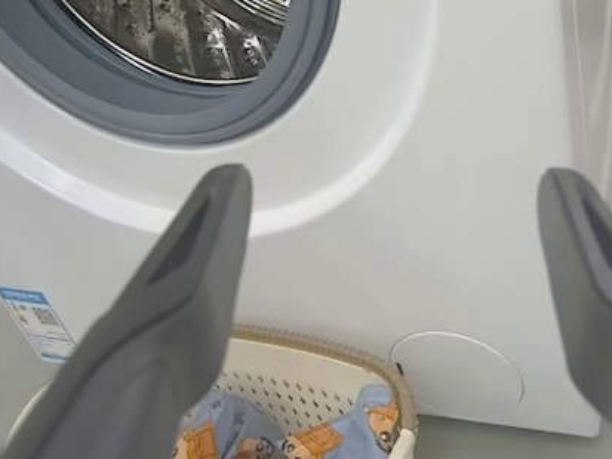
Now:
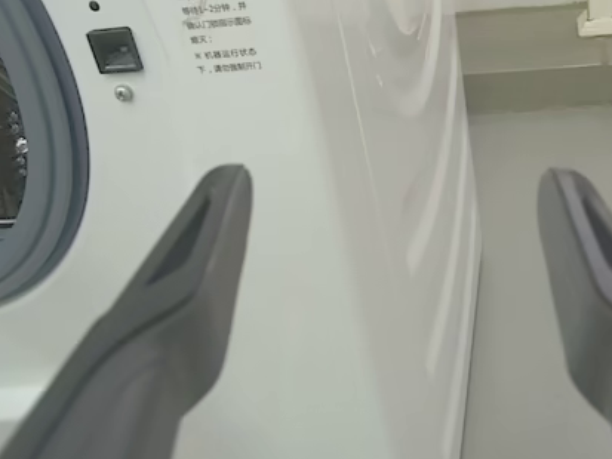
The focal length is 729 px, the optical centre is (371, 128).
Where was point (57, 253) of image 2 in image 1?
[300, 88]
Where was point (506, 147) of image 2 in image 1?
out of view
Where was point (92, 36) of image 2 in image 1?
out of view
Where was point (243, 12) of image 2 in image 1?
out of view
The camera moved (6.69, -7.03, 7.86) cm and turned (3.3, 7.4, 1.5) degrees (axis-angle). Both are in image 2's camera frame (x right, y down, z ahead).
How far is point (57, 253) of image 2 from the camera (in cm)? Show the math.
Same point in image 1: (300, 88)
Lens distortion: small
Corrected for the turn = (300, 88) rotated by (-3.3, -7.4, -1.5) degrees = (203, 133)
Shift in x = 203 - 57 = 146 px
Pixels from centre = 203 - 371 = -168 px
Depth = (focal length × move right - pixels from centre × move ahead) / shift = (729 × 6.69 - (-168) × 7.86) / 146 = (4877.01 - (-1320.48)) / 146 = 6197.49 / 146 = 42.4 cm
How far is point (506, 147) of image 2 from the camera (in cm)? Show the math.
Same point in image 1: out of view, so can't triangulate
Depth ≈ 112.2 cm
